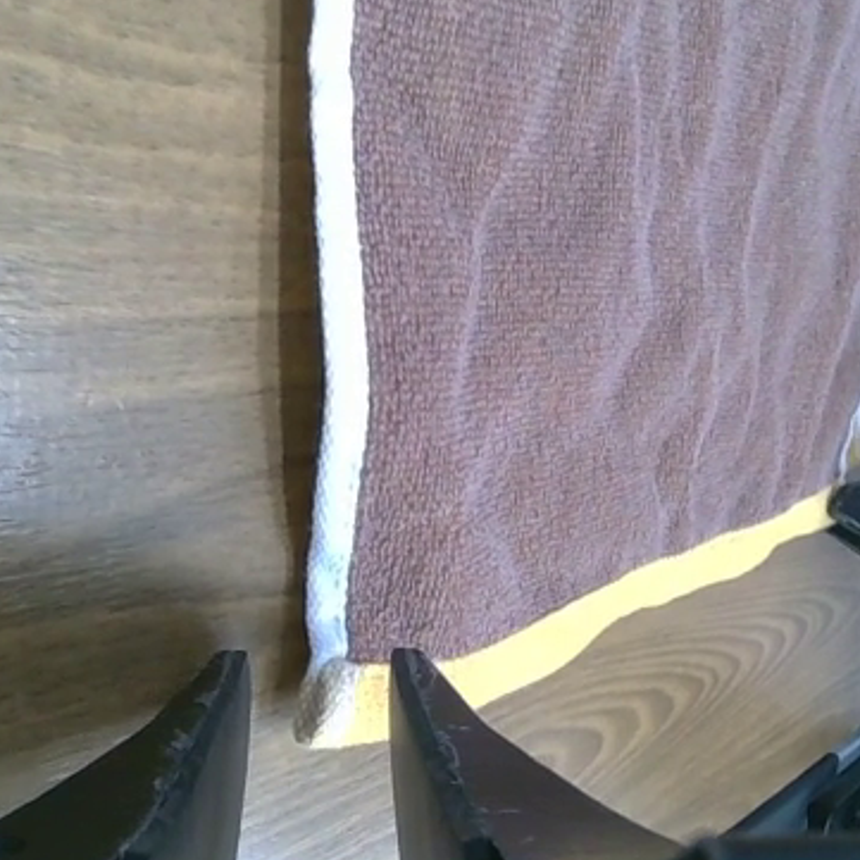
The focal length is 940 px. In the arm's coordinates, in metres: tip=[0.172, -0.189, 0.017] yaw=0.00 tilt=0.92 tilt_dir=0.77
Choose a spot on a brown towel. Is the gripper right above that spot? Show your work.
Brown towel: at (611, 201)
Spot straight below the gripper: (262, 635)
Offset right in the picture ≈ 0.088 m
Offset up in the picture ≈ 0.071 m
Picture right, in the arm's axes = (cos(yaw), sin(yaw)) = (cos(0.00), sin(0.00)) = (1.000, 0.000)
Picture up, in the arm's axes = (-sin(yaw), cos(yaw)) = (0.000, 1.000)
Move = offset right × picture right + offset up × picture up = 0.088 × (1.000, 0.000) + 0.071 × (0.000, 1.000) = (0.088, 0.071) m
New position = tip + move = (0.172, -0.189) + (0.088, 0.071) = (0.260, -0.118) m
Distance to move = √(0.088² + 0.071²) = 0.113 m
Lined up (within 0.02 m)? 0.113 ≥ 0.02, so no
